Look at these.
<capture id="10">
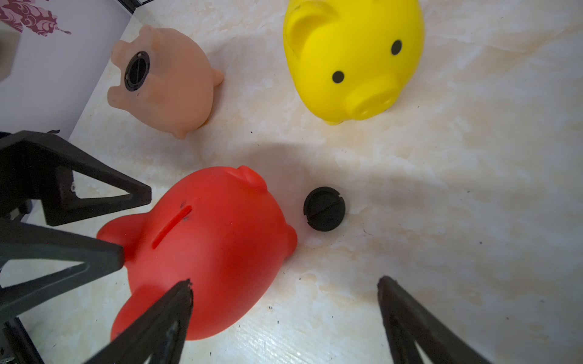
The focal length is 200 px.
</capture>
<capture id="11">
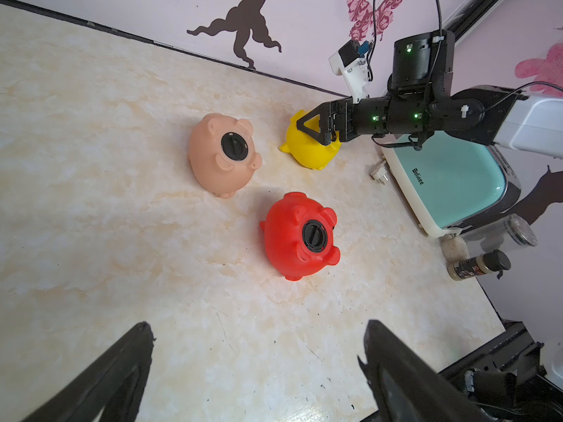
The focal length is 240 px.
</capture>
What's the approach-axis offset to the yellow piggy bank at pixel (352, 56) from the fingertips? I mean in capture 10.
8.5 centimetres
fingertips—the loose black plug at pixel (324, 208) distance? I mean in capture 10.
9.9 centimetres
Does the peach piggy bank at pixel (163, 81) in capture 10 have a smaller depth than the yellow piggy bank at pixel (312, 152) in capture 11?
yes
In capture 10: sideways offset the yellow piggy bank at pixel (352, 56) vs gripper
4.3 centimetres to the right
